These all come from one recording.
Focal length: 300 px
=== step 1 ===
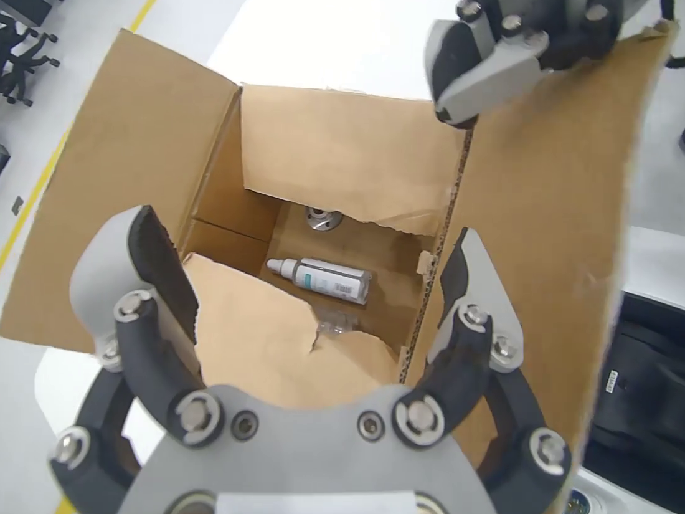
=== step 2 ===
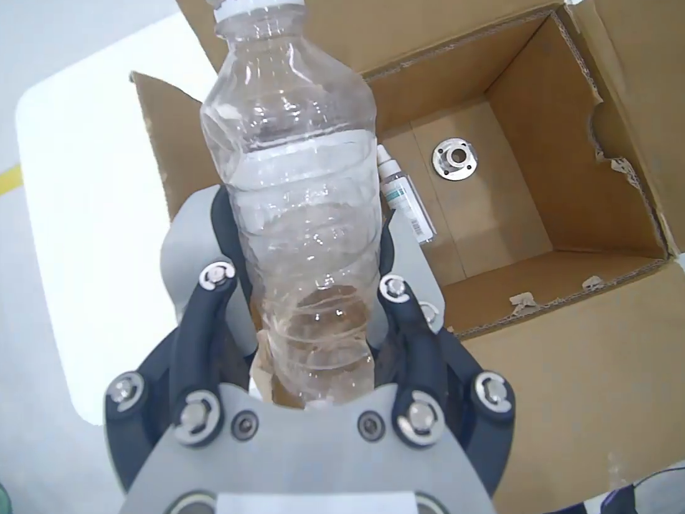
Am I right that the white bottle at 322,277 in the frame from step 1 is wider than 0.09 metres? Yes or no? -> no
